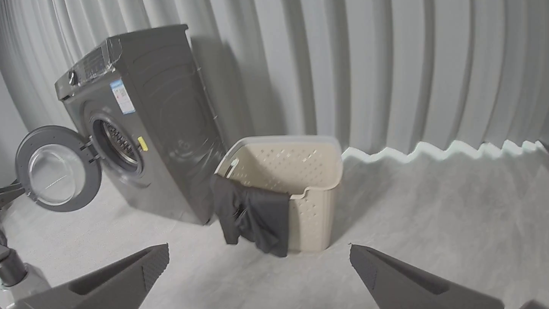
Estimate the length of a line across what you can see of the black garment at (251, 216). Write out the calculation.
Real size ~ 22.8 cm
Edges: (214, 207), (288, 226)
Size in pixels = sqrt((288 - 214)**2 + (226 - 207)**2) = 76 px
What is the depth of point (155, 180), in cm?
75.6
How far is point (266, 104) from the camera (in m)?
1.051
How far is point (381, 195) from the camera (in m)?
0.784
